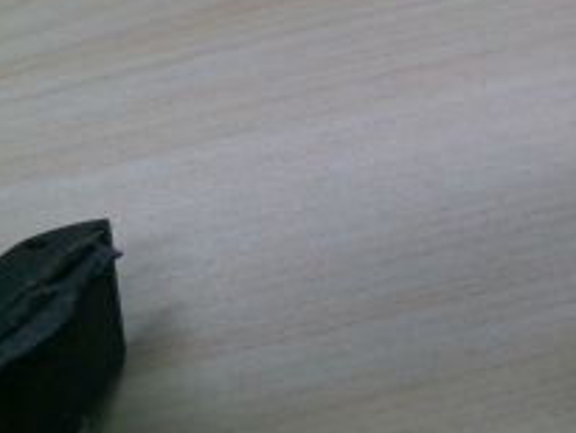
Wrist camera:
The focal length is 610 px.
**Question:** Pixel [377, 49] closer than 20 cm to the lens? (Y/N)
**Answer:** Y

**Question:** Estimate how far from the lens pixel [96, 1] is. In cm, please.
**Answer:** Around 13.8 cm.

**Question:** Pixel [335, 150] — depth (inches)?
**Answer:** Close to 4.5 in.

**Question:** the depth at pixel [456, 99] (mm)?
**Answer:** Somewhere near 116 mm.

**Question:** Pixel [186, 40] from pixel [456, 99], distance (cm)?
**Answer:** Looks like 5.7 cm.

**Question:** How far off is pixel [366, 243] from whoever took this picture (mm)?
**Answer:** Close to 105 mm.

